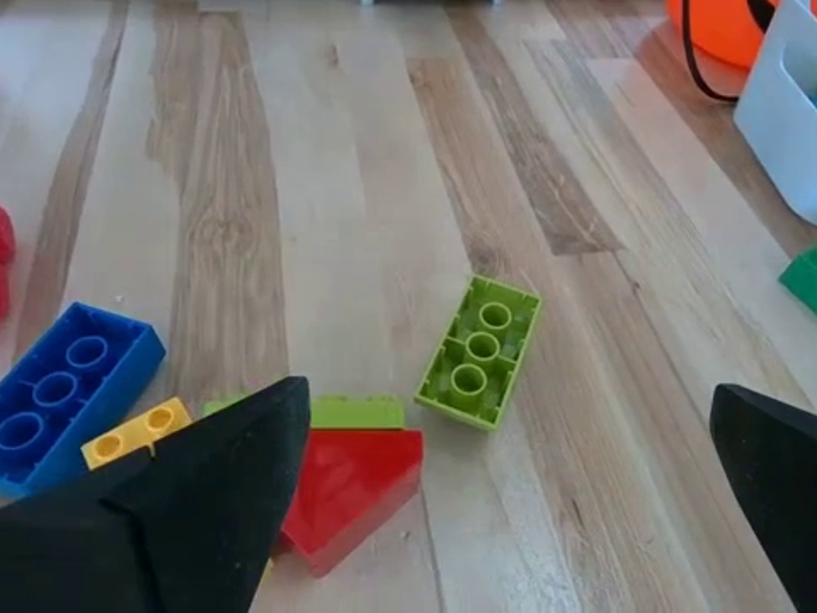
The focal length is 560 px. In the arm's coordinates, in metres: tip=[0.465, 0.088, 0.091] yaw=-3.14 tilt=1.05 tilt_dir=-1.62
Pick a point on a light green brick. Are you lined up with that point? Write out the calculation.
Light green brick: at (479, 348)
Spot straight below the gripper: (466, 552)
Error right in the picture ≈ 0.004 m
Error up in the picture ≈ 0.072 m
Picture right, in the arm's axes = (cos(yaw), sin(yaw)) = (cos(-3.14), sin(-3.14)) = (-1.000, -0.002)
Picture up, in the arm's axes = (-sin(yaw), cos(yaw)) = (0.002, -1.000)
Move = error right * picture right + error up * picture up = 0.004 * (-1.000, -0.002) + 0.072 * (0.002, -1.000) = (-0.004, -0.072) m
Target = tip + move = (0.465, 0.088) + (-0.004, -0.072) = (0.461, 0.016) m
Distance to move = sqrt((-0.004)^2 + (-0.072)^2) = 0.072 m
Lined up (within 0.02 m)? 0.072 >= 0.02, so no
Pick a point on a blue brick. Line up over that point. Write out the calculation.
Blue brick: at (43, 383)
Spot straight below the gripper: (466, 552)
Error right in the picture ≈ -0.146 m
Error up in the picture ≈ 0.042 m
Picture right, in the arm's axes = (cos(yaw), sin(yaw)) = (cos(-3.14), sin(-3.14)) = (-1.000, -0.002)
Picture up, in the arm's axes = (-sin(yaw), cos(yaw)) = (0.002, -1.000)
Move = error right * picture right + error up * picture up = -0.146 * (-1.000, -0.002) + 0.042 * (0.002, -1.000) = (0.146, -0.042) m
Target = tip + move = (0.465, 0.088) + (0.146, -0.042) = (0.611, 0.046) m
Distance to move = sqrt(0.146^2 + (-0.042)^2) = 0.152 m
Lined up to begin with (within 0.02 m)? 0.152 >= 0.02, so no
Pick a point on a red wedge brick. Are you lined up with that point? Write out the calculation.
Red wedge brick: at (349, 486)
Spot straight below the gripper: (466, 552)
Error right in the picture ≈ -0.038 m
Error up in the picture ≈ 0.010 m
Picture right, in the arm's axes = (cos(yaw), sin(yaw)) = (cos(-3.14), sin(-3.14)) = (-1.000, -0.002)
Picture up, in the arm's axes = (-sin(yaw), cos(yaw)) = (0.002, -1.000)
Move = error right * picture right + error up * picture up = -0.038 * (-1.000, -0.002) + 0.010 * (0.002, -1.000) = (0.038, -0.010) m
Target = tip + move = (0.465, 0.088) + (0.038, -0.010) = (0.503, 0.078) m
Distance to move = sqrt(0.038^2 + (-0.010)^2) = 0.039 m
Lined up (within 0.02 m)? 0.039 >= 0.02, so no
